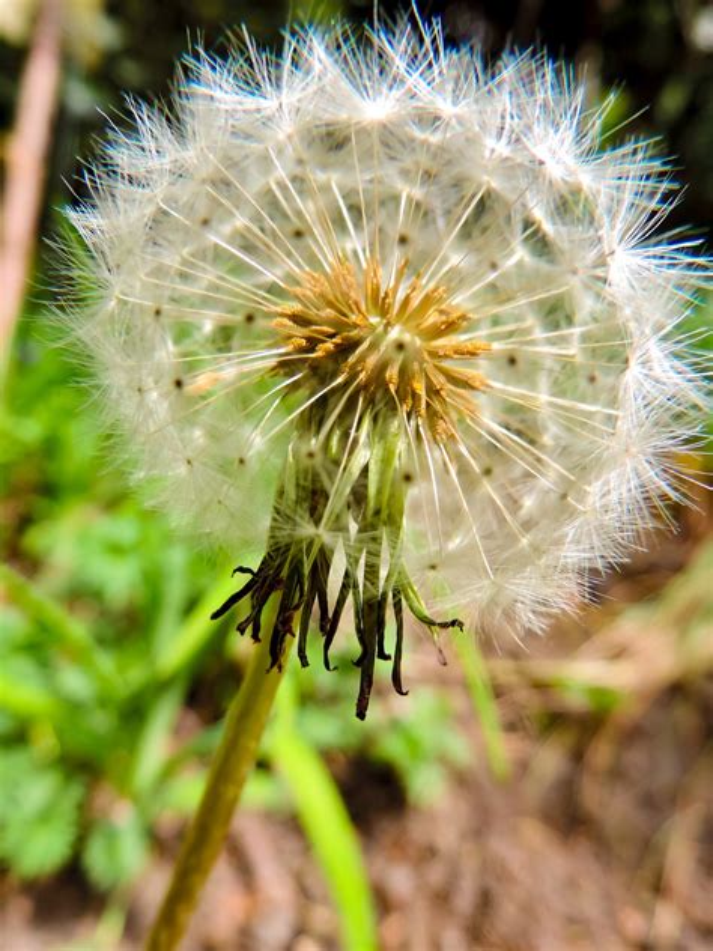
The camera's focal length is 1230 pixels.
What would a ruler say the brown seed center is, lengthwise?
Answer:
15 mm.
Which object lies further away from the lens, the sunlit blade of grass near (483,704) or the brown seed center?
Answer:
The sunlit blade of grass.
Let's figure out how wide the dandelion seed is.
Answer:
45 mm.
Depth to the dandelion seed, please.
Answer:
89 mm.
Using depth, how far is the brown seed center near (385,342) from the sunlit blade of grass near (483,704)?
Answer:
53 mm.
